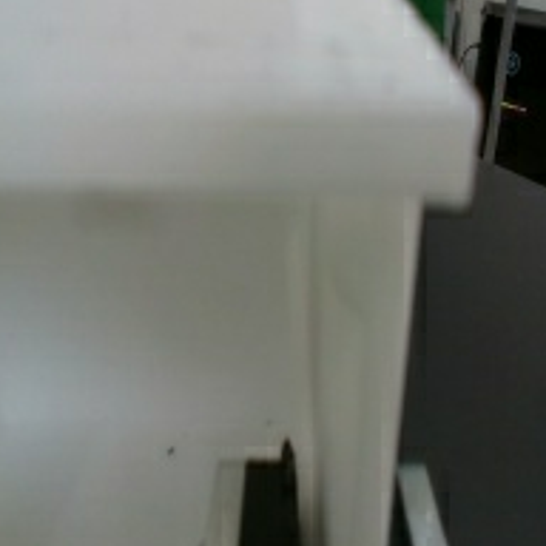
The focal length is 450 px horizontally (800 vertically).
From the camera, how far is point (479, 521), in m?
Its depth is about 0.172 meters.
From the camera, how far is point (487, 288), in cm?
About 26.1 centimeters from the camera.
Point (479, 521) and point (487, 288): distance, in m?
0.112 meters or so.
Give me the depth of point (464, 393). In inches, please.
It's about 8.4 inches away.
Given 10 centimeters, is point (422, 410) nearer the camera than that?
No
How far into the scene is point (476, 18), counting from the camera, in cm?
Roughly 236.7 centimeters.
